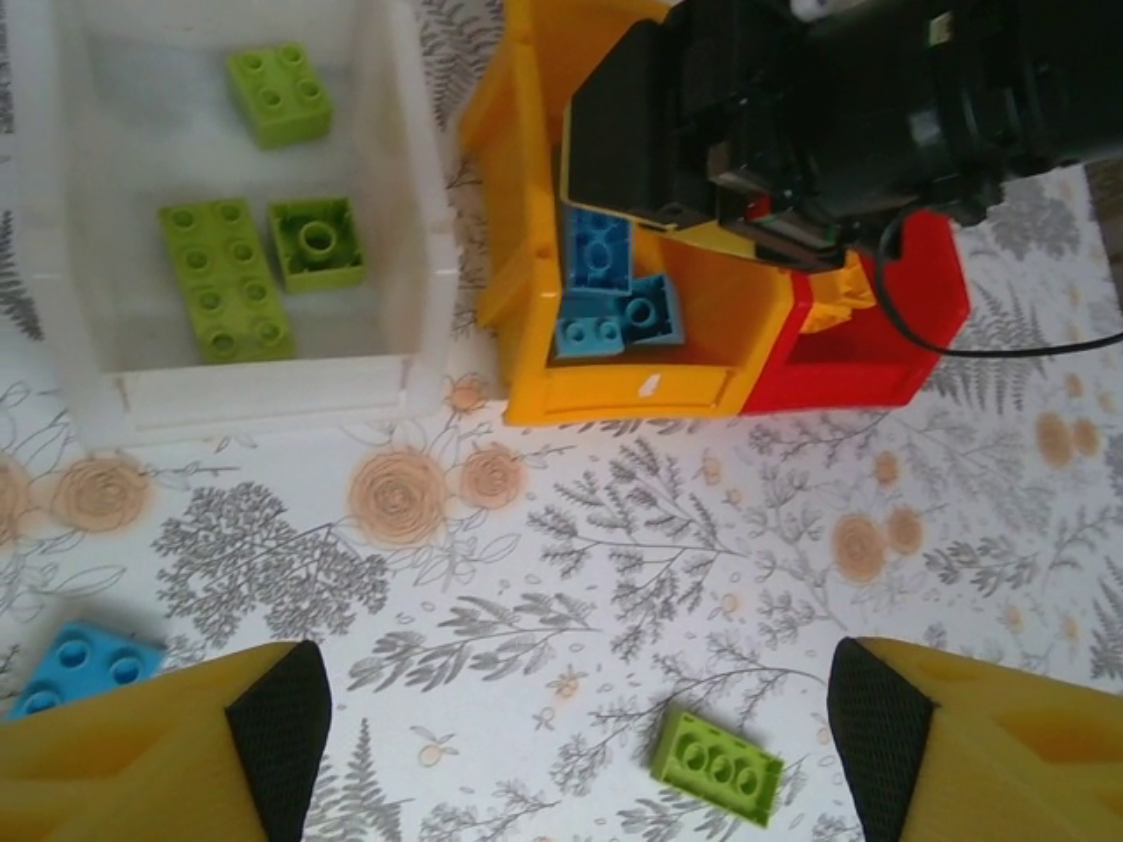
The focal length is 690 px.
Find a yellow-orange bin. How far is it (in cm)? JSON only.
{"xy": [615, 390], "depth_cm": 29.6}
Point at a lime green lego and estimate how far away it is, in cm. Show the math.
Location: (716, 765)
Edges: (701, 798), (730, 734)
Size in pixels = √((730 - 701)² + (798 - 734)²) = 70 px
Real size ≈ 3.1 cm
Distance from the camera = focal length · real size / size in pixels = 690 · 3.1 / 70 = 30.6 cm
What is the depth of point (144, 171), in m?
0.27
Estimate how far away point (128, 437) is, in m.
0.22
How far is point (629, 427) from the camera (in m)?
0.34
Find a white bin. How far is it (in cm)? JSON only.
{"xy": [422, 264], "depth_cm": 23.6}
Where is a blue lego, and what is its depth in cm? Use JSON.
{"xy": [79, 663], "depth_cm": 21.6}
